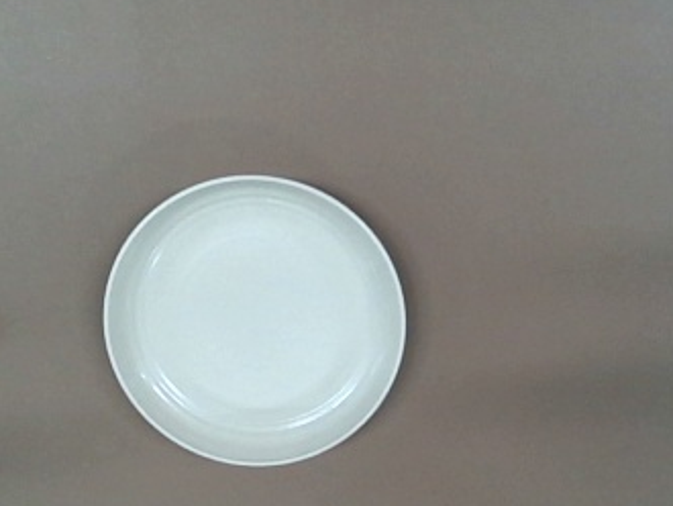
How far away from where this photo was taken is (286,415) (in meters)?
0.545

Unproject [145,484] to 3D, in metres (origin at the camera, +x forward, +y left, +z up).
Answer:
(0.564, 0.140, -0.170)

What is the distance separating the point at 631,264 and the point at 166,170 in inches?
12.36

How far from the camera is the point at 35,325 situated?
542 millimetres

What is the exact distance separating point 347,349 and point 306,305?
4.2 centimetres

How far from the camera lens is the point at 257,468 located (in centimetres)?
56.0

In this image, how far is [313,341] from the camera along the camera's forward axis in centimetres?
53.8

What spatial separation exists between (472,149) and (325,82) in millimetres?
103

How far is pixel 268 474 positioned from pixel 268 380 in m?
0.074

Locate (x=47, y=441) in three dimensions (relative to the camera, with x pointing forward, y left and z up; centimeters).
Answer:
(55.8, 20.9, -13.7)

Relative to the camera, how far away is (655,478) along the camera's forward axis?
0.557 meters

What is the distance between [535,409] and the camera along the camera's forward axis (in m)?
0.549

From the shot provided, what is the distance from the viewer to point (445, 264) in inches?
20.91

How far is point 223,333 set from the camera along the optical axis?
0.537m

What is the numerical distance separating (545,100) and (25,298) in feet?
1.212

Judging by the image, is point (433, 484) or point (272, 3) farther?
point (433, 484)

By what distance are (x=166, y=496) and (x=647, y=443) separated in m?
0.350

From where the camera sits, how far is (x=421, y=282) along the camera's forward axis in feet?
1.751

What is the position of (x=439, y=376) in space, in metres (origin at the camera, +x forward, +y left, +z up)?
(0.545, -0.072, -0.087)

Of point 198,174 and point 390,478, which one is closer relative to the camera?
point 198,174

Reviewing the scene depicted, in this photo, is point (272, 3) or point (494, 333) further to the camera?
point (494, 333)
